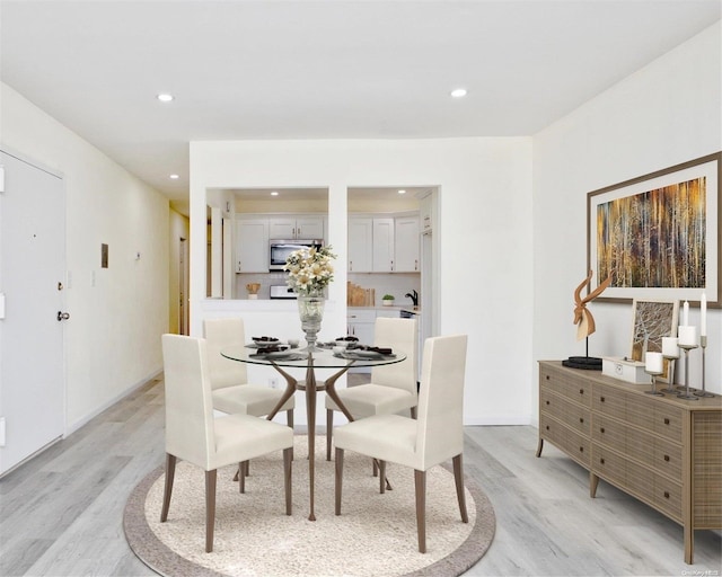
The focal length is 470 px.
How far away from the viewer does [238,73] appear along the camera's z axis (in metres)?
2.85

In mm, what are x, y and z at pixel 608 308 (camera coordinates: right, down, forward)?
(1669, 133, 3162)

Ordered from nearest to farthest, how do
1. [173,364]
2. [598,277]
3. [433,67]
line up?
1. [173,364]
2. [433,67]
3. [598,277]

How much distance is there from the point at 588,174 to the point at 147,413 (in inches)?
170

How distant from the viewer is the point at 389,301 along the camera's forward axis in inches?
264

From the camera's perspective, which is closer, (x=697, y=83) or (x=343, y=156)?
(x=697, y=83)

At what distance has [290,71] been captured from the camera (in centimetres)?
282

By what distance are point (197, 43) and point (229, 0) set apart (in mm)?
460

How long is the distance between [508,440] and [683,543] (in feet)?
5.15

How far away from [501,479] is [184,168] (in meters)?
4.31

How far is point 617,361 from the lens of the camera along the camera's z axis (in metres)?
2.67

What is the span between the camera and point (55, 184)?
3607 millimetres

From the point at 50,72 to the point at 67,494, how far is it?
2482 millimetres

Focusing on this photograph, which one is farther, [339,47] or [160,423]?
[160,423]

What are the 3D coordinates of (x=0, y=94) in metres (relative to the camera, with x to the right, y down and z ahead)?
(-2.28, -1.23, 2.97)

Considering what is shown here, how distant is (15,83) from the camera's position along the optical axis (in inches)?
117

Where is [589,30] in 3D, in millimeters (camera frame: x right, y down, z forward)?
(1163, -1313, 2389)

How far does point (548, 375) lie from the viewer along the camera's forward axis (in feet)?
10.5

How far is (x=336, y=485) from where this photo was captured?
7.97 feet

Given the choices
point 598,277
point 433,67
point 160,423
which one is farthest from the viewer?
point 160,423

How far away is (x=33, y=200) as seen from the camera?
329 cm

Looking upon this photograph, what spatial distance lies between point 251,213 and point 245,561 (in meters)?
5.53

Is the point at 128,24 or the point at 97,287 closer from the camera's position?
the point at 128,24
